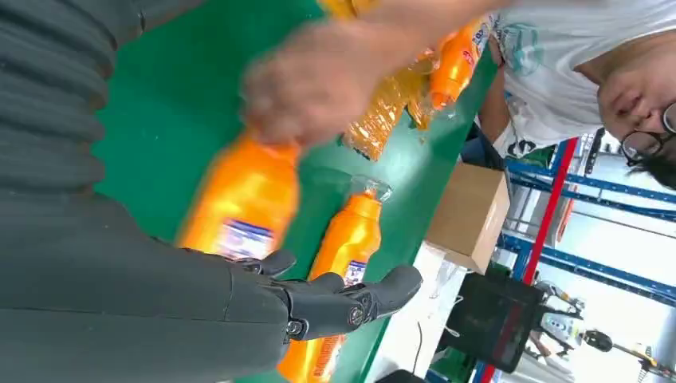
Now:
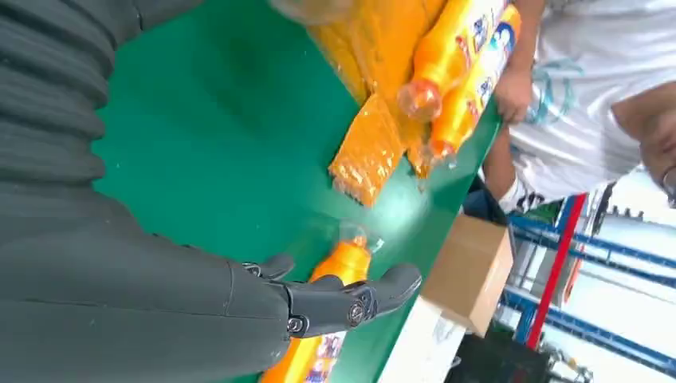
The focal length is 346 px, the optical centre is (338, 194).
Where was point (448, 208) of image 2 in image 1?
[447, 158]
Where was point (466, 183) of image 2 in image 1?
[464, 132]
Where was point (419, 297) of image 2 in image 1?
[424, 242]
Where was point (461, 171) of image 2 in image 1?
[458, 121]
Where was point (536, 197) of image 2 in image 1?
[526, 144]
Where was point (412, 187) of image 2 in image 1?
[414, 138]
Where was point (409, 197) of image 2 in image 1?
[411, 148]
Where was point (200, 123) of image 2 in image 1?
[223, 92]
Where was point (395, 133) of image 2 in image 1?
[396, 88]
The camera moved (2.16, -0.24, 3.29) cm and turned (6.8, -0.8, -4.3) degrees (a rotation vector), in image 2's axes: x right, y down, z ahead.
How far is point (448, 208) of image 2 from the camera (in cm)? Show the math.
In image 1: (447, 158)
Lens distortion: small
With the camera's turn undone = (447, 158) rotated by (-6.8, 0.8, 4.3) degrees = (453, 208)
Parallax in x = 453 - 448 = 5 px, too small to triangulate
Depth by eye ≈ 73.8 cm
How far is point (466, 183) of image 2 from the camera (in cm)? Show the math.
In image 1: (464, 132)
Lens distortion: small
With the camera's turn undone = (464, 132) rotated by (-6.8, 0.8, 4.3) degrees = (471, 183)
Parallax in x = 471 - 466 = 5 px, too small to triangulate
Depth by eye ≈ 77.6 cm
